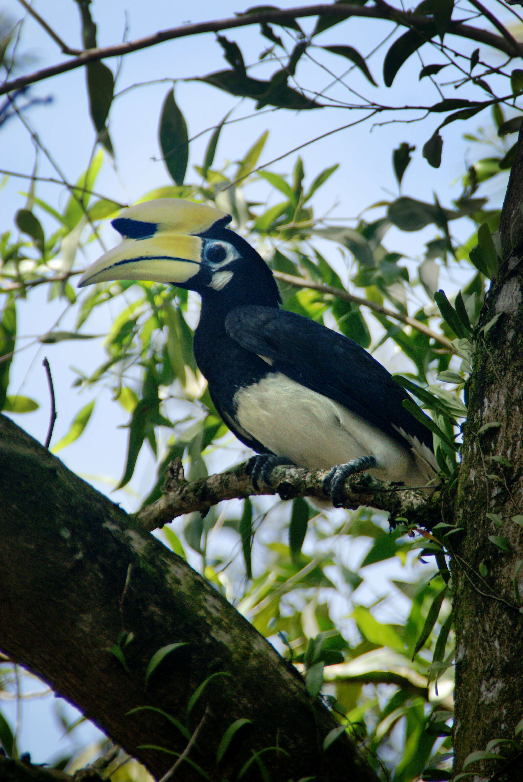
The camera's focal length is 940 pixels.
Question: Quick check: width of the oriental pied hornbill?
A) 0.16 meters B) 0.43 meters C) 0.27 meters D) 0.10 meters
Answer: A

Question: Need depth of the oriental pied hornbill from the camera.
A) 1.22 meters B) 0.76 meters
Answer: A

